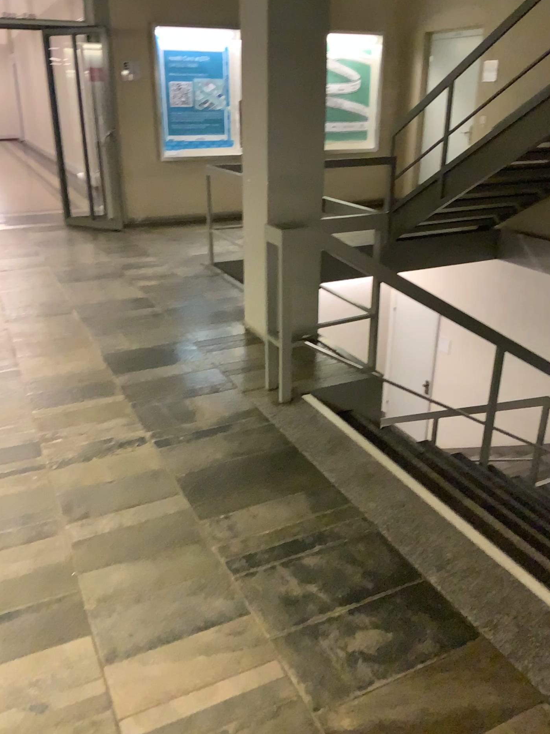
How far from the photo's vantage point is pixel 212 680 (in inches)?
68.0

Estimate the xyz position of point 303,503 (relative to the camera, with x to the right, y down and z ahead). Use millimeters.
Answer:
(113, 535, 2479)

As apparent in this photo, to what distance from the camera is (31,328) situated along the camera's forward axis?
4.28 m

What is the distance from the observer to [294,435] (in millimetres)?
2977

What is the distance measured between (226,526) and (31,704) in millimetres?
872

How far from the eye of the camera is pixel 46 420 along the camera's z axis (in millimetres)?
3107

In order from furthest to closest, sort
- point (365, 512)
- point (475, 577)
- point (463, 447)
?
point (463, 447), point (365, 512), point (475, 577)

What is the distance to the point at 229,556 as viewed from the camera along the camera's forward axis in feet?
7.21

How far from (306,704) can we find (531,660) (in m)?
0.66

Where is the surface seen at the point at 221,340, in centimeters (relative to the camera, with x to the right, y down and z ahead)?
(-35, -17, 412)

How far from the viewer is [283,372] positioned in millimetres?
3220

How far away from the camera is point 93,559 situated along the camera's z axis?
2.17 m

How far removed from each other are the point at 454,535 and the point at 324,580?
0.53 m

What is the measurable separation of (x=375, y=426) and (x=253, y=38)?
2.27m

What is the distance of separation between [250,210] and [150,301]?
4.73 feet

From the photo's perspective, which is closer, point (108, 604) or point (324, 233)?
point (108, 604)

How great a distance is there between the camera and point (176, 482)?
8.58 feet

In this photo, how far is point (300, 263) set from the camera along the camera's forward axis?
9.88ft

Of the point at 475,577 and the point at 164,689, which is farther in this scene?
the point at 475,577

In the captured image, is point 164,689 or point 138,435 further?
point 138,435

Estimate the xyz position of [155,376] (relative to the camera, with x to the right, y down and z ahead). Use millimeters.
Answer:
(-680, 52, 3594)

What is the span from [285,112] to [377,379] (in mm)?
1592

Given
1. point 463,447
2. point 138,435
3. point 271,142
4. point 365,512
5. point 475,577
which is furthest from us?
point 463,447
